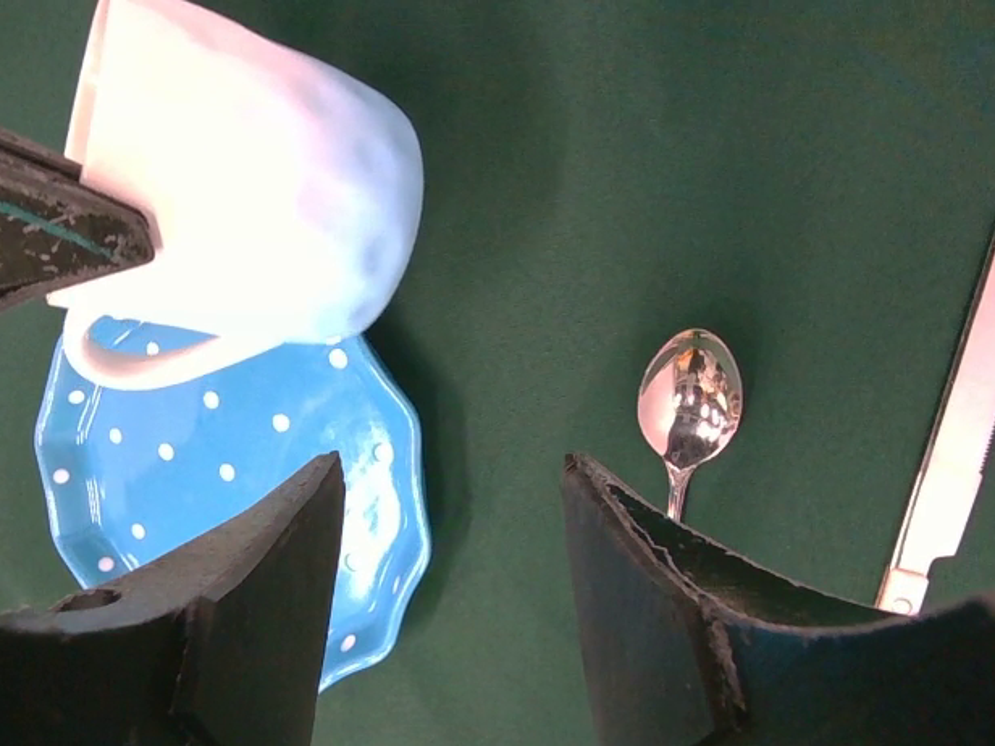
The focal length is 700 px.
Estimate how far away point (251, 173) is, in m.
0.172
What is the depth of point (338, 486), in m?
0.142
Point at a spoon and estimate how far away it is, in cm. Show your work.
Location: (692, 380)
Endpoints: (639, 393), (724, 445)
Size in pixels = √((724 - 639)² + (445 - 393)²) = 100 px
Physical size ≈ 3.5 cm
Depth = focal length × physical size / size in pixels = 700 × 3.5 / 100 = 24.5 cm
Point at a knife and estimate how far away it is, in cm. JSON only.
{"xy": [973, 396], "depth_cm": 22.3}
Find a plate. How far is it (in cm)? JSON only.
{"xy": [160, 459], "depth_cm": 32.2}
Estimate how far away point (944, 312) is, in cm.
22.3
